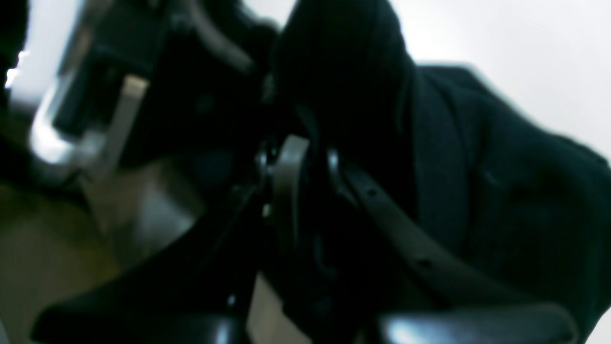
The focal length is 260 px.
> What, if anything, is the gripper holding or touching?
It seems to be up against a dark, soft-looking material, but the view is too dark and blurry to tell whether it is gripping it.
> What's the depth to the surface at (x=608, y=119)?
~0.164 meters
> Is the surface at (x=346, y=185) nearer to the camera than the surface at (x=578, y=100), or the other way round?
The surface at (x=346, y=185)
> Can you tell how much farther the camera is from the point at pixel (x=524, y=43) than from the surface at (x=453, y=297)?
~0.134 meters
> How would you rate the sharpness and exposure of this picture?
Blurry, with very dark areas
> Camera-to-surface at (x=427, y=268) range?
~0.054 meters
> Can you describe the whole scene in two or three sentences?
Dark, nearly black shapes fill most of the view, including what looks like a bunched-up dark material on the right. A pale surface shows behind them at the top and right, and a blurry brownish-green area is at the lower left. Some light grey and shiny parts stand out on the left side.
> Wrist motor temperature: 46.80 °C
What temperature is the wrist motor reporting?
The wrist motor is reporting 46.80 °C.
